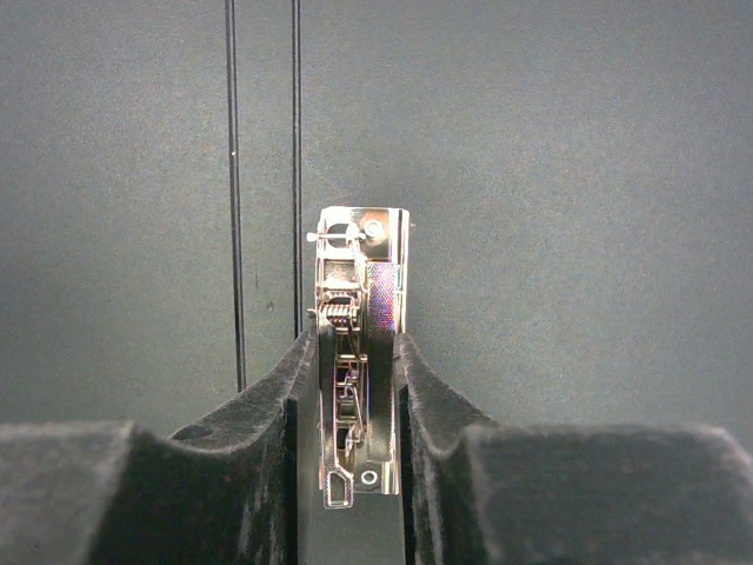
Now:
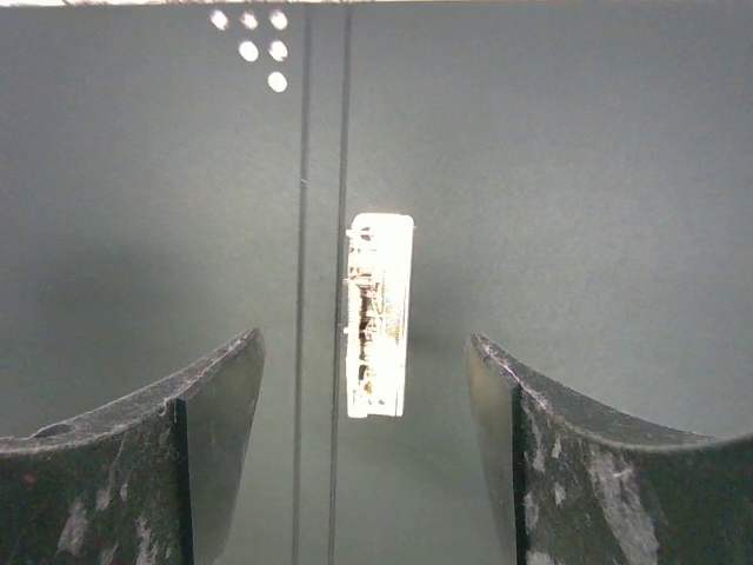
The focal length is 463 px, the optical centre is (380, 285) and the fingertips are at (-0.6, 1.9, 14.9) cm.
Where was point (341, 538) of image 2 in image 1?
out of view
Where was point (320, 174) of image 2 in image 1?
[260, 144]
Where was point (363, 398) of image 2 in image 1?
[344, 477]
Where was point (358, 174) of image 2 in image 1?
[318, 143]
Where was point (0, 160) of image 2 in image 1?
out of view
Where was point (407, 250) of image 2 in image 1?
[402, 260]
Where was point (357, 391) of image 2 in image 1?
[335, 469]
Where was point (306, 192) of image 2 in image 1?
[239, 171]
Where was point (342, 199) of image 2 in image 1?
[298, 181]
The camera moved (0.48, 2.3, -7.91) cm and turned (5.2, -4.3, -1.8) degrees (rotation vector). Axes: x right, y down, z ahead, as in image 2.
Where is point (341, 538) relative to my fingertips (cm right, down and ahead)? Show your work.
Match in image 1: out of view, so can't triangulate
Depth: about 24.3 cm
Right of the camera = (x - centre x) * depth / focal length = (341 - 380) * 24.3 / 463 = -2.0 cm
Down from the camera = (y - centre y) * depth / focal length = (538 - 285) * 24.3 / 463 = 13.3 cm
Offset = (right, down, depth) - fingertips = (-2.0, 13.3, 24.3) - (-0.6, 1.9, 14.9) = (-1.4, 11.4, 9.4) cm
Between the fingers? no
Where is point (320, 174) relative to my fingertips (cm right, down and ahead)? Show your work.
Match in image 1: (260, 144)
Lens distortion: small
Without the rotation = (260, 144) rotated by (-5.2, 4.3, 1.8) degrees = (302, 188)
Disparity in x = 302 - 320 = -18 px
Pixels from centre = 302 - 380 = -78 px
Depth = (focal length * move right - pixels from centre * move ahead) / disparity = (463 * 0.48 - (-78) * (-7.91)) / (-18) = (222.24 - 616.98) / (-18) = -394.74 / (-18) = 21.9 cm
Right of the camera = (x - centre x) * depth / focal length = (320 - 380) * 21.9 / 463 = -2.8 cm
Down from the camera = (y - centre y) * depth / focal length = (174 - 285) * 21.9 / 463 = -5.3 cm
Offset = (right, down, depth) - fingertips = (-2.8, -5.3, 21.9) - (-0.6, 1.9, 14.9) = (-2.2, -7.2, 7.0) cm
Between the fingers? no
